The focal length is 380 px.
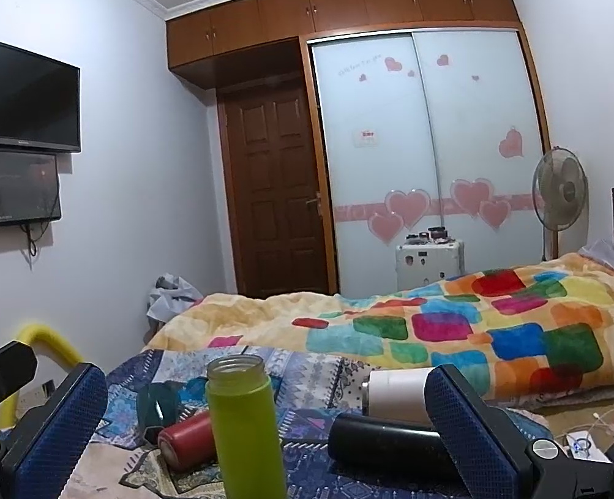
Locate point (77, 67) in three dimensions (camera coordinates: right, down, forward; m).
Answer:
(-1.150, -0.966, 1.523)

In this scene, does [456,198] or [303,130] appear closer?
[456,198]

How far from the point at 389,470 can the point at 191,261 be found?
2.460m

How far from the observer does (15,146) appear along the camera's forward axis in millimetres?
1104

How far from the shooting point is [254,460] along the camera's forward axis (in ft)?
1.004

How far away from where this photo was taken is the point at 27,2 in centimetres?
110.3

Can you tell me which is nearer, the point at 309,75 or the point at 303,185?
the point at 309,75

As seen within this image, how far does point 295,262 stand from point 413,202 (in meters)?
1.204

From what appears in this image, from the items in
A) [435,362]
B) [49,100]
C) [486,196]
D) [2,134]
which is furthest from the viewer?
[486,196]

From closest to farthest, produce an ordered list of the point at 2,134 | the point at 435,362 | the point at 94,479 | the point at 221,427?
the point at 221,427 → the point at 94,479 → the point at 435,362 → the point at 2,134

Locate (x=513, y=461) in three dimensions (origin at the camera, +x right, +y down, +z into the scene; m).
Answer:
(0.052, 0.050, 0.072)

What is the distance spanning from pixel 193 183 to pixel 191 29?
1227 mm

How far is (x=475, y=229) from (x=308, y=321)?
5.420ft

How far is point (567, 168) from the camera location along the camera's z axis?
1.597 meters

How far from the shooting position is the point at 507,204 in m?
2.169

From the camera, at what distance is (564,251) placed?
1.975 metres

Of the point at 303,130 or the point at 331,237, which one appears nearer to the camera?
the point at 331,237

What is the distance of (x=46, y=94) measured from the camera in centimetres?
123.6

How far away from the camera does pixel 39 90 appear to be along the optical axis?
1194 mm

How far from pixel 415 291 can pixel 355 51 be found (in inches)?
68.29

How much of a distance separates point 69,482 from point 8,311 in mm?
1139

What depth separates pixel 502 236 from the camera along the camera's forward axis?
7.187 feet

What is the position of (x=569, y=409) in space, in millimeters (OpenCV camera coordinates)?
(642, 366, 686)
